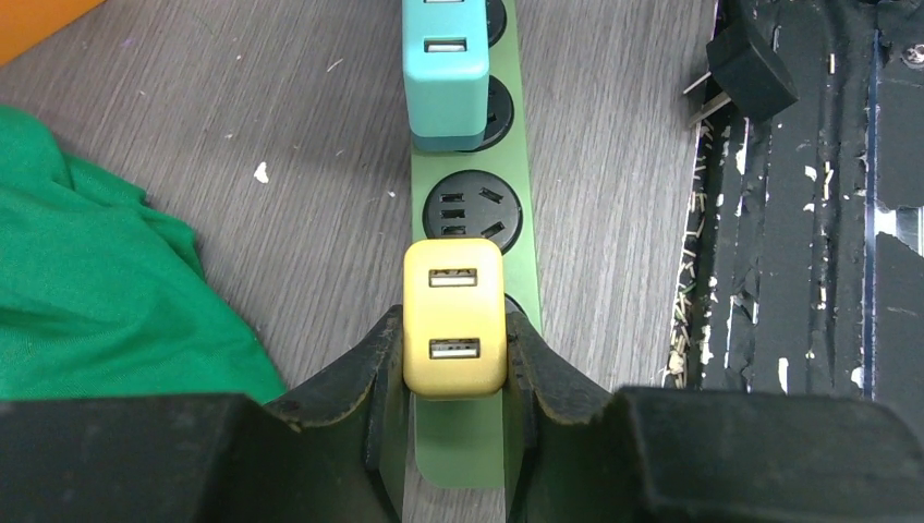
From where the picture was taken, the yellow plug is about 12.4 cm away.
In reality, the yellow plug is 2.6 cm wide.
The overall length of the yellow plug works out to 4.1 cm.
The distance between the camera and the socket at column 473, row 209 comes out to 16.9 cm.
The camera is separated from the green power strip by 14.9 cm.
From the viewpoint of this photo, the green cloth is 17.0 cm away.
